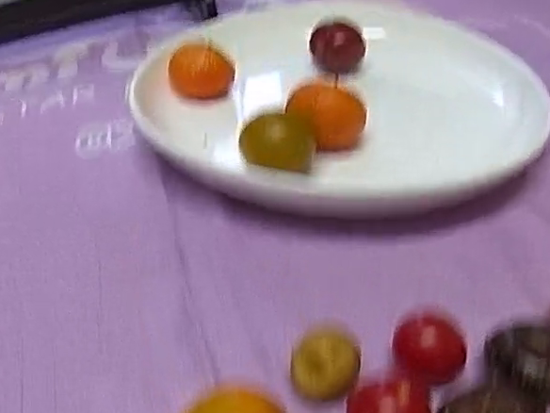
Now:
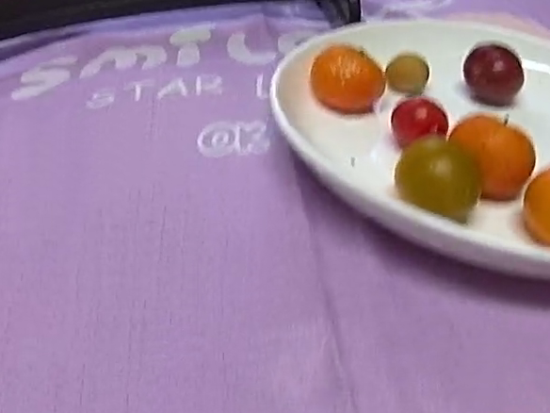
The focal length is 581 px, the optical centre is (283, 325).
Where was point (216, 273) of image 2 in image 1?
[90, 248]
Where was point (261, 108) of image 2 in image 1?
[125, 107]
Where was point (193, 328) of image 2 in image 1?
[72, 294]
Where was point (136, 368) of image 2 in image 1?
[27, 331]
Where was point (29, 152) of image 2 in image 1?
out of view
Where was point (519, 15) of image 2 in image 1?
out of view
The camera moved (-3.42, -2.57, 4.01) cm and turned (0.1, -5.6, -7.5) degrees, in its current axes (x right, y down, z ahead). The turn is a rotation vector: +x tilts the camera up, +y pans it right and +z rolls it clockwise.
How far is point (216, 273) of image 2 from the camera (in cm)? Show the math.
In image 1: (90, 248)
Lens distortion: too large to triangulate
Estimated depth ≈ 24.0 cm
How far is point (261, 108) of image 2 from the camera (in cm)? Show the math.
In image 1: (125, 107)
Lens distortion: too large to triangulate
Estimated depth ≈ 32.8 cm
